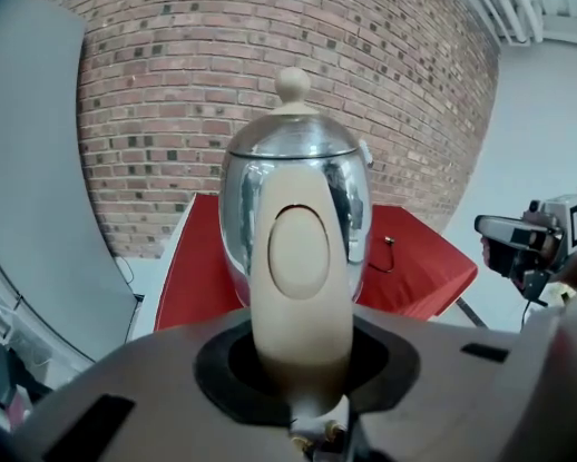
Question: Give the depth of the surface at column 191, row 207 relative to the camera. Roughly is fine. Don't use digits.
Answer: fifty-eight centimetres

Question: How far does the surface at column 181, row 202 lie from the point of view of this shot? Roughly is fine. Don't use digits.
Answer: sixty-eight centimetres

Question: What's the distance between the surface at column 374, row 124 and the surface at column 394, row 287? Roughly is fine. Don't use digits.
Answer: seventy-three centimetres

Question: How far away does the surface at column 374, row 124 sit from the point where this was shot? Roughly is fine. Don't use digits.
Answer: sixty-five centimetres

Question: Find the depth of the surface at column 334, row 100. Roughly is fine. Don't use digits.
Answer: fifty-six centimetres

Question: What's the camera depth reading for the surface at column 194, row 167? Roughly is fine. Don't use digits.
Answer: sixty-one centimetres

